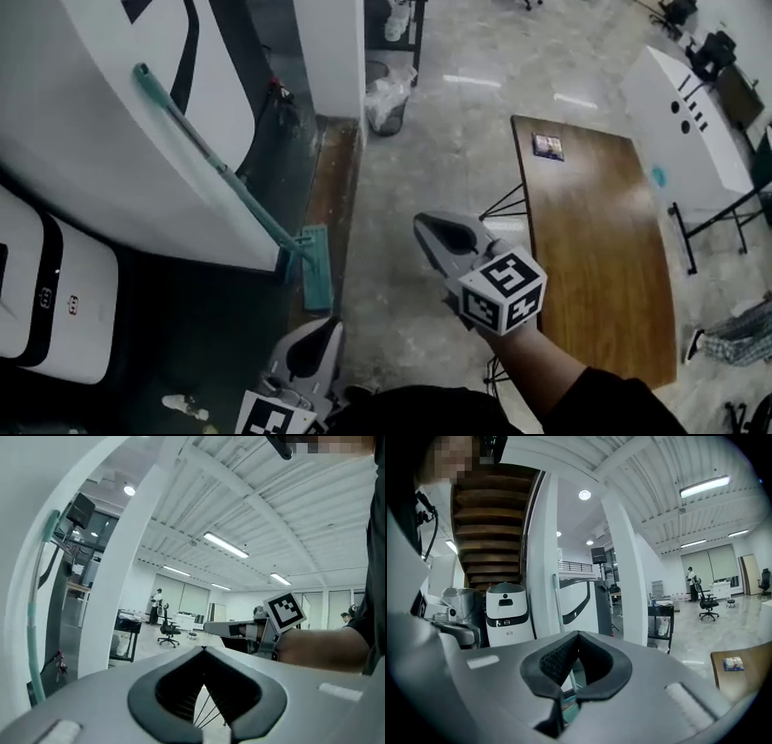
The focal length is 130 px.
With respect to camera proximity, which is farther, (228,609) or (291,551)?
(228,609)

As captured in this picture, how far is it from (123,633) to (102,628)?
3.022 feet

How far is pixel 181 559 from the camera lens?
15.374ft

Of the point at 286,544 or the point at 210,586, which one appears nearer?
the point at 286,544

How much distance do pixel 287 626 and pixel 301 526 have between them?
2.677 m

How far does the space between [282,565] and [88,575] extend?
7.734m

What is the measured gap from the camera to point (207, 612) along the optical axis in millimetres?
5777

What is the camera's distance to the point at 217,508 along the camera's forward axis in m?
2.027

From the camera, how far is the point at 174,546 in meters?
3.835

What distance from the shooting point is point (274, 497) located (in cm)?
143.4

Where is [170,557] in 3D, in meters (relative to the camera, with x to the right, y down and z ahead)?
(-0.812, -1.204, 4.751)

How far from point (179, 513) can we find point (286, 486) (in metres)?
1.925

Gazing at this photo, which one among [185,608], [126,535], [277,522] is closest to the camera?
[126,535]

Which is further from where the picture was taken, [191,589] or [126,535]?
[191,589]

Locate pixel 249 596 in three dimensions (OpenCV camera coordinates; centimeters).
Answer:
(235.8, 28.3, 511.3)

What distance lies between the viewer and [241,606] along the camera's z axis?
17.366 ft

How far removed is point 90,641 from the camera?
878mm

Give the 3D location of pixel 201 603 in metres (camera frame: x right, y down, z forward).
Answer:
(0.415, 0.593, 5.714)

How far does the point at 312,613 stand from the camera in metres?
3.576

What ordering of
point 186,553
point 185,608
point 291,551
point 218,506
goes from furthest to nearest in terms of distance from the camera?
point 185,608 → point 186,553 → point 291,551 → point 218,506

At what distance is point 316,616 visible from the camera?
3456 mm

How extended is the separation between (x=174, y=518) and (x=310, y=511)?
8.330 feet

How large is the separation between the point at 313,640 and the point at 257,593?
530.5 cm
